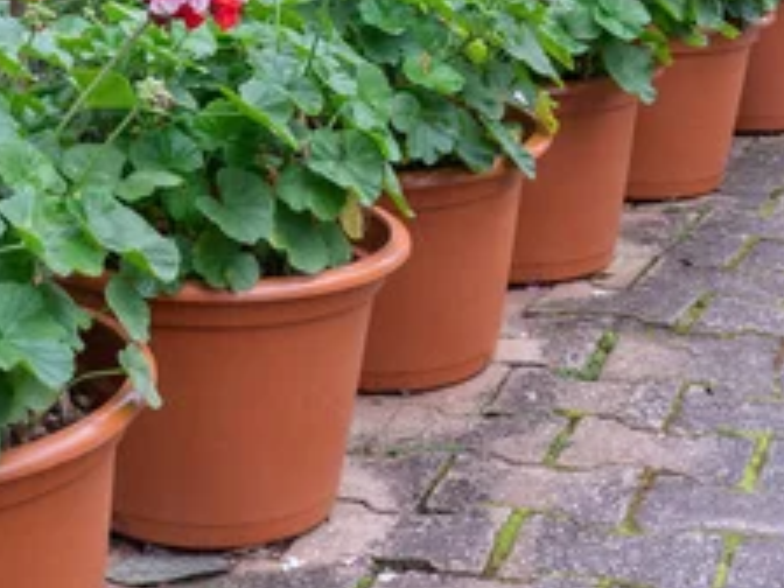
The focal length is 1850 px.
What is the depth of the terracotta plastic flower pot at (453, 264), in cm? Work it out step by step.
Edges: (461, 169), (423, 393)
True span: about 33.8 cm
Span in pixels = sqrt((461 - 423)^2 + (393 - 169)^2) = 227 px
Depth = focal length * true span / span in pixels = 1850 * 33.8 / 227 = 275.5 cm
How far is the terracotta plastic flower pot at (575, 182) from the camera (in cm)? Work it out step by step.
Edges: (591, 79), (556, 284)
True span: about 35.9 cm
Span in pixels = sqrt((591 - 556)^2 + (284 - 79)^2) = 208 px
Depth = focal length * true span / span in pixels = 1850 * 35.9 / 208 = 319.3 cm
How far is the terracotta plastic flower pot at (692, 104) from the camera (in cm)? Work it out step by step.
Edges: (715, 36), (676, 201)
True span: about 33.6 cm
Span in pixels = sqrt((715 - 676)^2 + (201 - 36)^2) = 170 px
Depth = focal length * true span / span in pixels = 1850 * 33.6 / 170 = 365.6 cm
